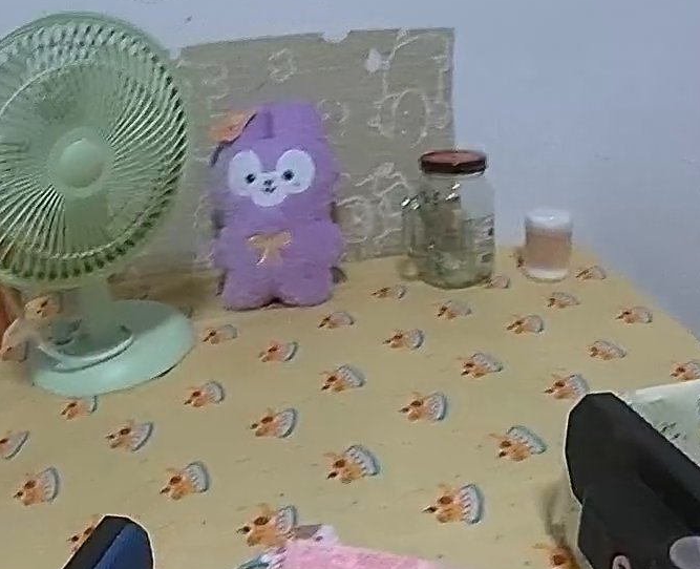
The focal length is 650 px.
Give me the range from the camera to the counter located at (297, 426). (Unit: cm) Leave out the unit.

47.7

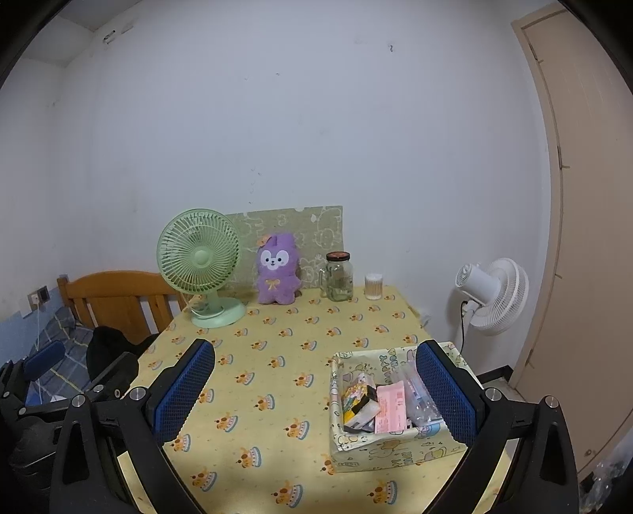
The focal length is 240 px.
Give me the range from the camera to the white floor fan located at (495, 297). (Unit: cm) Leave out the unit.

65.2

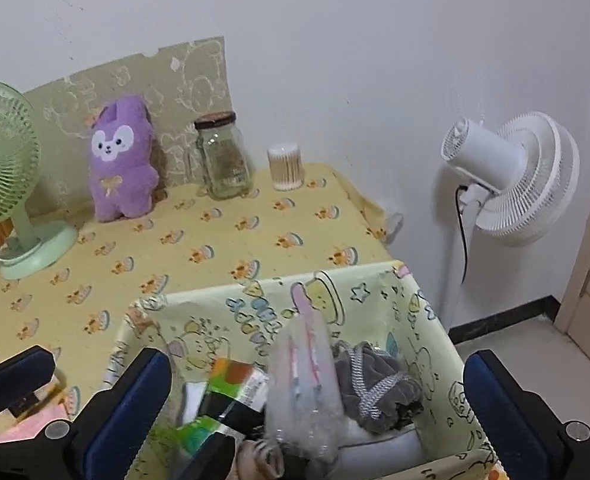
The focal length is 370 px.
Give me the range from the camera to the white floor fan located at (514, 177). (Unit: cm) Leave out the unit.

59.3

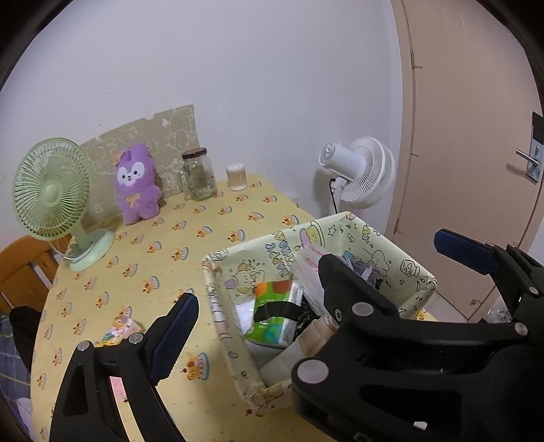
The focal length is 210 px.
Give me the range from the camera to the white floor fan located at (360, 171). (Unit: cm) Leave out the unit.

67.5

